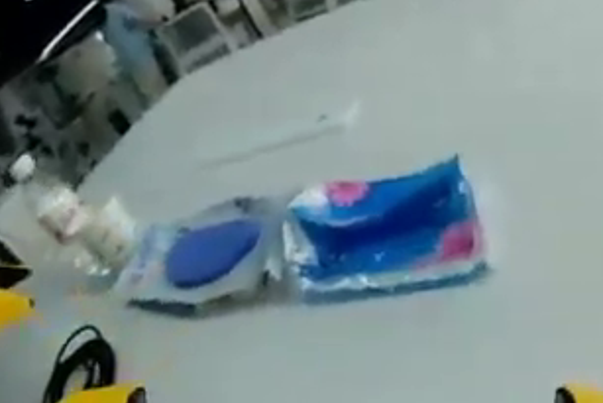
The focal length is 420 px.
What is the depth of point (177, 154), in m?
0.644
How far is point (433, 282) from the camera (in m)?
0.247
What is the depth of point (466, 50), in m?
0.464
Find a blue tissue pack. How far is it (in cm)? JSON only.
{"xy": [407, 232], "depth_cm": 27.5}
